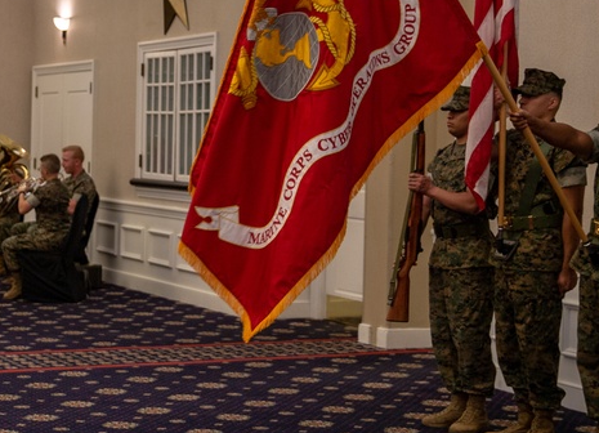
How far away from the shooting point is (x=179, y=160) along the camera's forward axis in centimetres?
1216

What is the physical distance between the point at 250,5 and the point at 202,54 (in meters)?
7.20

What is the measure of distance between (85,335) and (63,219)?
7.64 feet

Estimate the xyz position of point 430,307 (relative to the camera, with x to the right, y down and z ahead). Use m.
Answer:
(0.65, 0.45, 6.75)

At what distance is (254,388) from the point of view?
303 inches

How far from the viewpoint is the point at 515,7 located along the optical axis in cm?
551

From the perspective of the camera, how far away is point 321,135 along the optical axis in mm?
4519

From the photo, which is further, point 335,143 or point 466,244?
point 466,244

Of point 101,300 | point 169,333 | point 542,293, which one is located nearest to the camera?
point 542,293

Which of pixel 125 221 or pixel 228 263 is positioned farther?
pixel 125 221

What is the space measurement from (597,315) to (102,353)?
4.05m

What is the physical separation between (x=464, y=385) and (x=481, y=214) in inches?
33.6

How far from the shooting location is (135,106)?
13.0m

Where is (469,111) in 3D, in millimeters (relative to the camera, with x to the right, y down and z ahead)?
(733, -453, 5816)

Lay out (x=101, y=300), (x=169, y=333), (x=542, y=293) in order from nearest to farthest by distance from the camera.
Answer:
1. (x=542, y=293)
2. (x=169, y=333)
3. (x=101, y=300)

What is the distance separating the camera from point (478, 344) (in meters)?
6.55

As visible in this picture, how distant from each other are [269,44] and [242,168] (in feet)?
1.45

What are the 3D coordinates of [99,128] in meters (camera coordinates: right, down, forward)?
(-2.07, -0.91, 13.92)

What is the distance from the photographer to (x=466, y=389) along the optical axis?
260 inches

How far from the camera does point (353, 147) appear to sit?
4555mm

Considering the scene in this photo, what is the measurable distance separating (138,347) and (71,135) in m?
5.82

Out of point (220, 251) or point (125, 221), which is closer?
point (220, 251)

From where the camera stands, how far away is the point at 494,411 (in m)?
7.19
